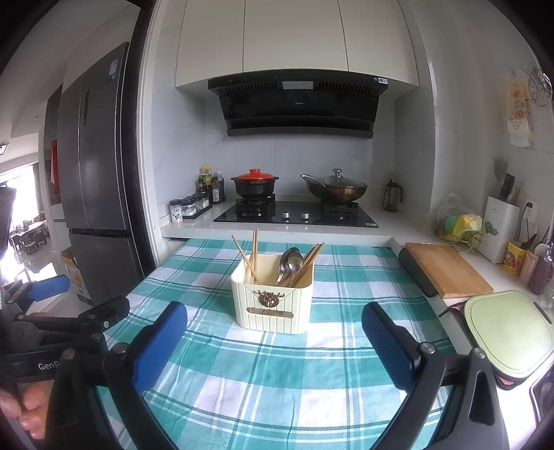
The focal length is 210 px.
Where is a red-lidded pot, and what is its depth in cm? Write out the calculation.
Location: (255, 185)
Edge pixels: (234, 183), (274, 183)
Size in pixels = 274 - 234 = 40 px
True size ≈ 20.6 cm
Distance from the camera = focal length * true size / size in pixels = 210 * 20.6 / 40 = 108.2 cm
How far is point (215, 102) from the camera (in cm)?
119.0
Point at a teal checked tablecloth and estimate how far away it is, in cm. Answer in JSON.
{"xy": [277, 374], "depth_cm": 33.3}
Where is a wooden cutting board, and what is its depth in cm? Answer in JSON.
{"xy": [446, 268], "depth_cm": 47.6}
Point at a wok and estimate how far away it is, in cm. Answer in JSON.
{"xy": [335, 189], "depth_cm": 92.2}
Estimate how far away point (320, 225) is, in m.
0.905
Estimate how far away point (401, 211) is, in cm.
110.3
